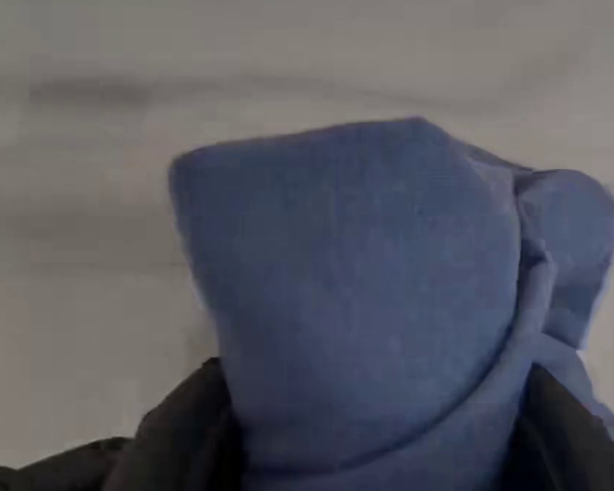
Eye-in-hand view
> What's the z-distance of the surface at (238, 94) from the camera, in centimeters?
17.2 cm
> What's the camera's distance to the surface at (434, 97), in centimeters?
20.0 cm
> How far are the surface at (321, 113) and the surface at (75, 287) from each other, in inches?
5.1 in
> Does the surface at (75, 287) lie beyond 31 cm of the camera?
nope
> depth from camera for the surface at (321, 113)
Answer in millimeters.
182 mm
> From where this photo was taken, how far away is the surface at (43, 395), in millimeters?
144 mm
